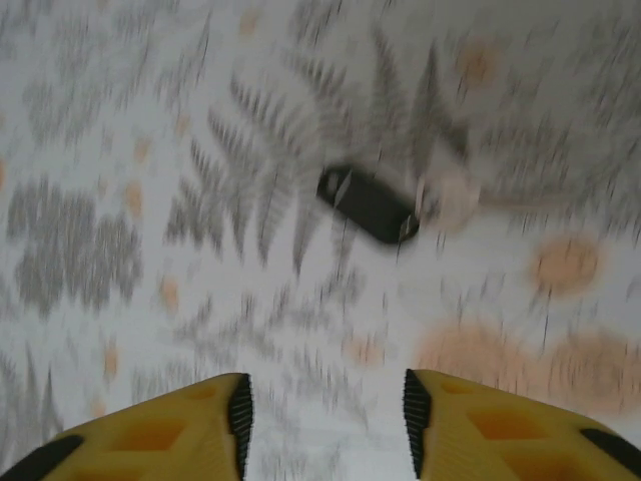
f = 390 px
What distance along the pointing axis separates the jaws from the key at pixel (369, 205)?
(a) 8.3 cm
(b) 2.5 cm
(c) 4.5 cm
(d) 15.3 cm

a

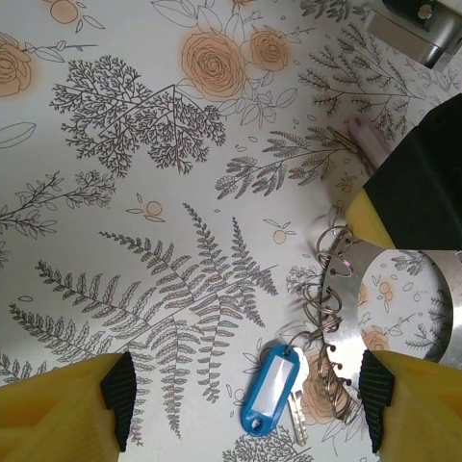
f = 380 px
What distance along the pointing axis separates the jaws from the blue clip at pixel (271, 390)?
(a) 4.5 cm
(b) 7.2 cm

b

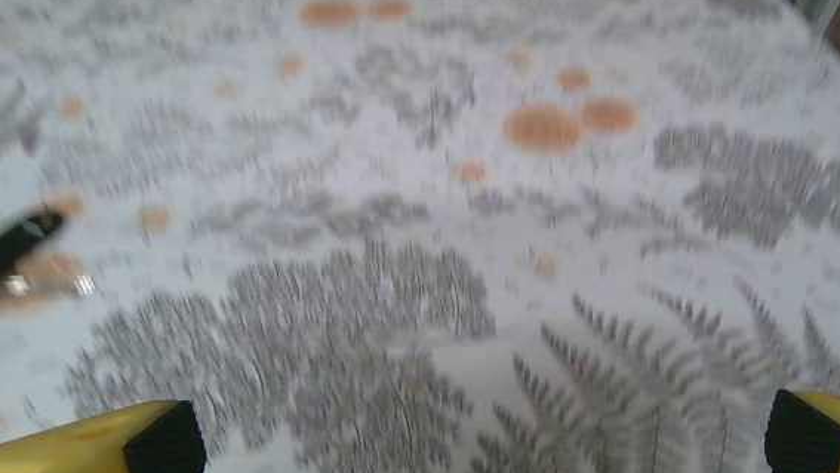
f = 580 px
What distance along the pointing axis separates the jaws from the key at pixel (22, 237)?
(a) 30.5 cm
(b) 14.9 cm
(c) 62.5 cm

b

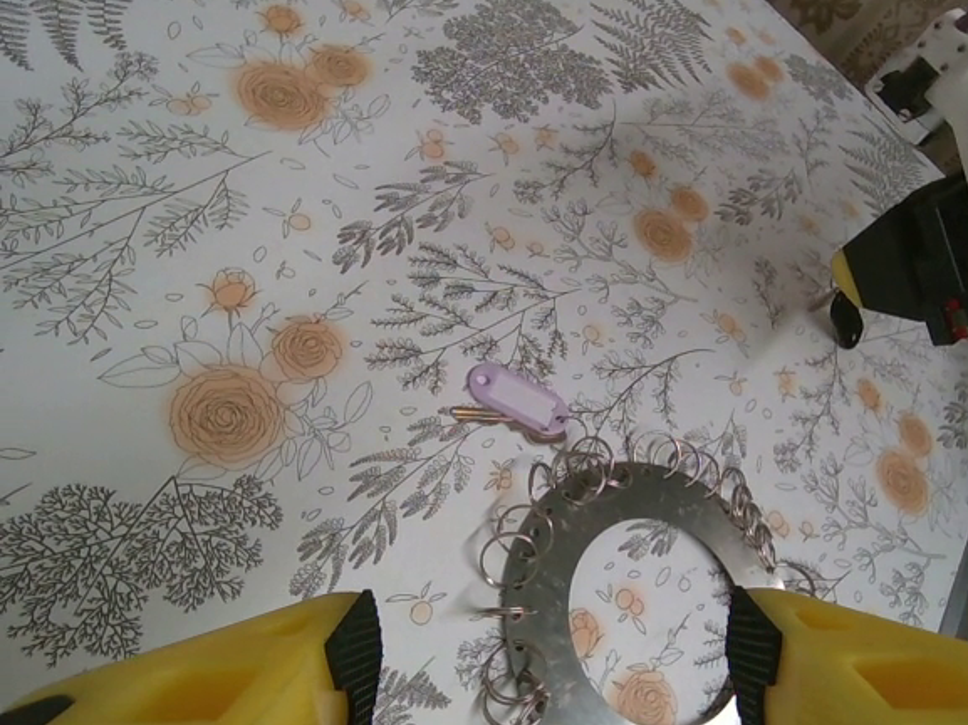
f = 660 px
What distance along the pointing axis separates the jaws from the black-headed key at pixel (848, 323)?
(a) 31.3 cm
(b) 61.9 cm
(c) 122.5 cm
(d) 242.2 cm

a

